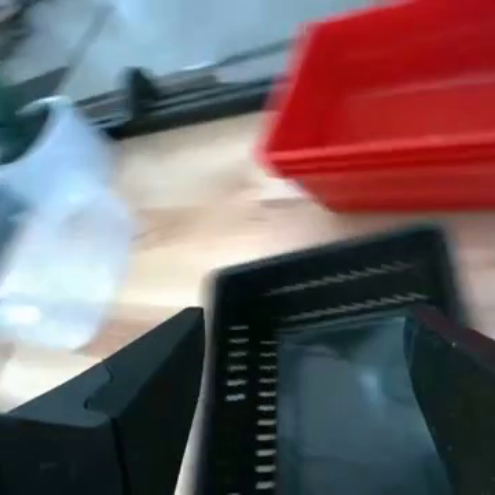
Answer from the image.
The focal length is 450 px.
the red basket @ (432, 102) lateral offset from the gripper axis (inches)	right: 4.1
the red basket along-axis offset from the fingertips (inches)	8.6
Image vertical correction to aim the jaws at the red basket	up
